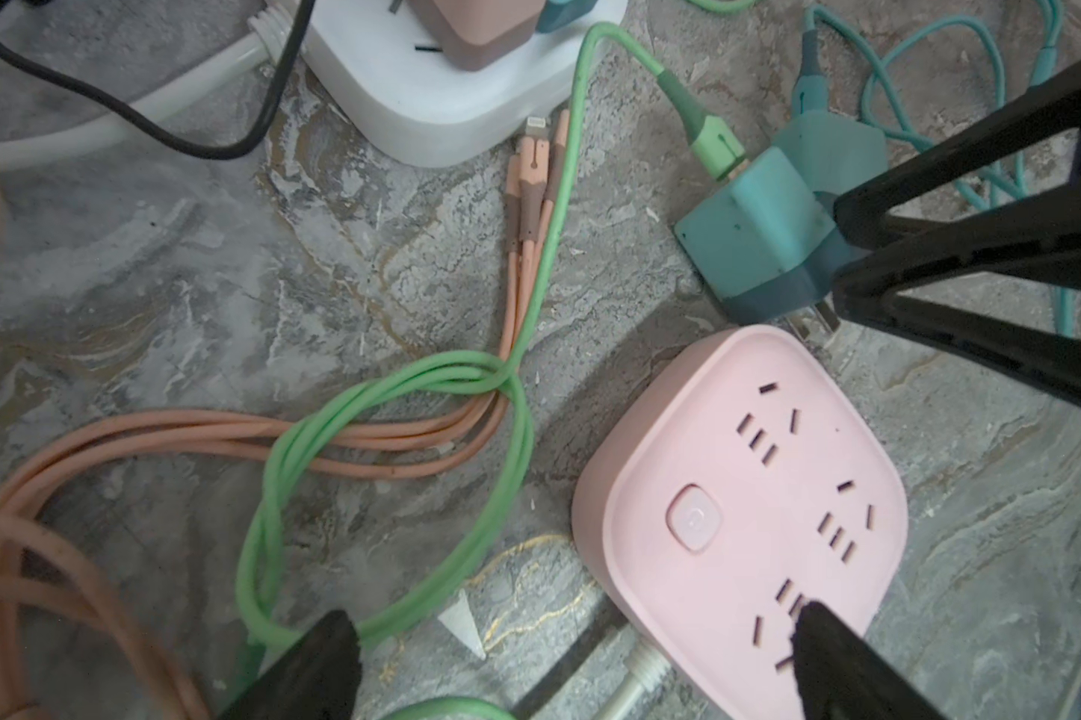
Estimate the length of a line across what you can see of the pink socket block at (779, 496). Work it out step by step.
Actual size ≈ 9.9 cm
Opposite edges: (647, 644), (857, 411)
Apparent size = √((857 - 647)² + (644 - 411)²) = 314 px
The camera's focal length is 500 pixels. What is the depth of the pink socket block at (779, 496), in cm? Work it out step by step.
Distance from the camera = focal length · actual size / apparent size = 500 · 9.9 / 314 = 15.8 cm
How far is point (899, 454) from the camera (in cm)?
21.7
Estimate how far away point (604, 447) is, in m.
0.163
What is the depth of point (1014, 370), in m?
0.132
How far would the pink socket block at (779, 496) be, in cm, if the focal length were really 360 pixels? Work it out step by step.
Distance from the camera = focal length · actual size / apparent size = 360 · 9.9 / 314 = 11.4 cm
